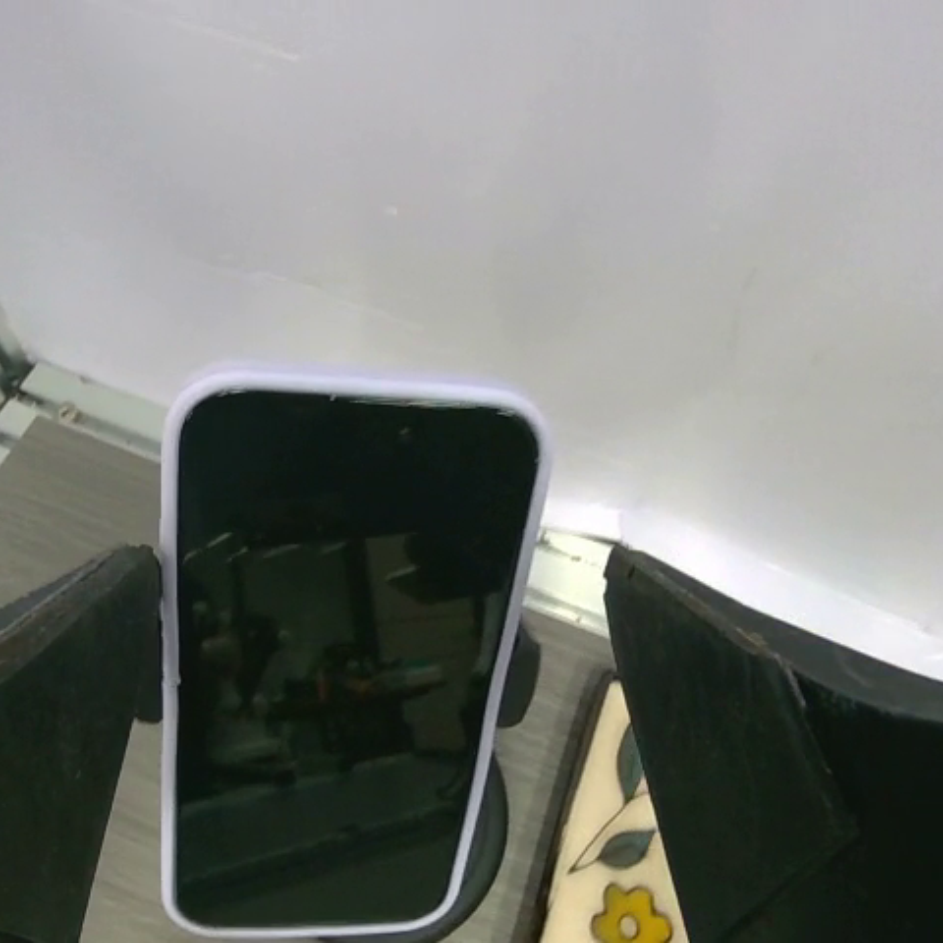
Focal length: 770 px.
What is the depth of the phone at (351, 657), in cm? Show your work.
Real size: about 7.2 cm
Endpoints: (164, 653), (510, 662)
Apparent size = sqrt((510 - 164)^2 + (662 - 653)^2) = 346 px
Distance = focal length * real size / apparent size = 770 * 7.2 / 346 = 16.0 cm
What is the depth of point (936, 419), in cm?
25.8
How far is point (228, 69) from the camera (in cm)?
25.1
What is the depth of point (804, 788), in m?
0.08
